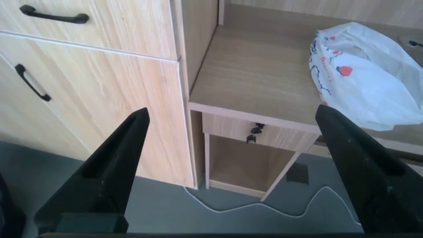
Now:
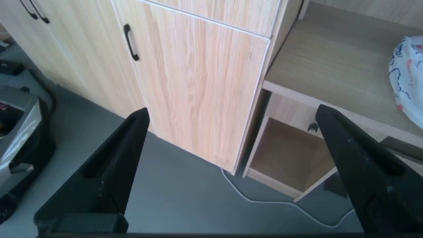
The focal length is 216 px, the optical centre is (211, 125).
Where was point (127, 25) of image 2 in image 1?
[19, 65]
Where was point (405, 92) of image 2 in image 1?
[326, 89]
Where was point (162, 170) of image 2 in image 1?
hidden
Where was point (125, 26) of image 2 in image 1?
[17, 66]
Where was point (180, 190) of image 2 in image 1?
[143, 219]
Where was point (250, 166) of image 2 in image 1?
[210, 178]
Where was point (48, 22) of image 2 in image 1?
out of view
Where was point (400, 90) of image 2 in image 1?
[322, 88]
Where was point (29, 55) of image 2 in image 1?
out of view
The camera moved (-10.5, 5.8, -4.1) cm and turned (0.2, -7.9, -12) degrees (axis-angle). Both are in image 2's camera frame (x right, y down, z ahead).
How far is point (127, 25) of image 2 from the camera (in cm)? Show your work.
Match in image 1: (19, 65)
Lens distortion: small
Without the rotation = (19, 65) rotated by (-0.2, 7.9, 12) degrees = (81, 40)
Disparity in x = 81 - 127 = -46 px
Pixels from centre = 81 - 211 = -130 px
Depth = (focal length * move right - pixels from centre * move ahead) / disparity = (216 * (-10.5) - (-130) * (-4.1)) / (-46) = (-2268 - 533) / (-46) = -2801 / (-46) = 60.9 cm
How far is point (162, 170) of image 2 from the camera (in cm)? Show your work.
Match in image 1: hidden, so can't triangulate
Depth: about 115.6 cm
